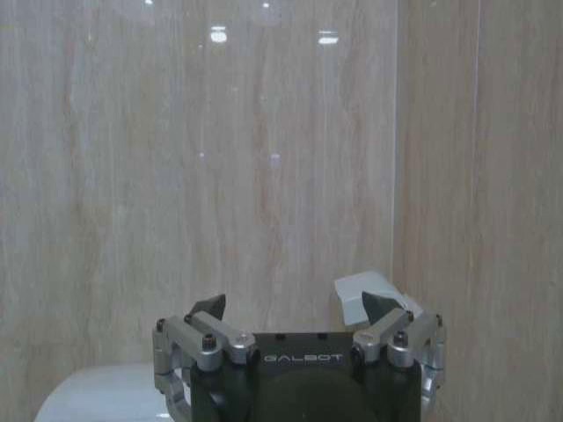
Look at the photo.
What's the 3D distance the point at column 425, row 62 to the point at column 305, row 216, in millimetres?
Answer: 315 mm.
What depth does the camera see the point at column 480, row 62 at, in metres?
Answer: 0.368 m.
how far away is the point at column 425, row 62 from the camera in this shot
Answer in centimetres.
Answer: 50.1 cm.
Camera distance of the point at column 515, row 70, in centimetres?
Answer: 31.4 cm.
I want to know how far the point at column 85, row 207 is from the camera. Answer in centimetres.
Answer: 59.7 cm.
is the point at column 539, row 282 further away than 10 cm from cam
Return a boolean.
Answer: True
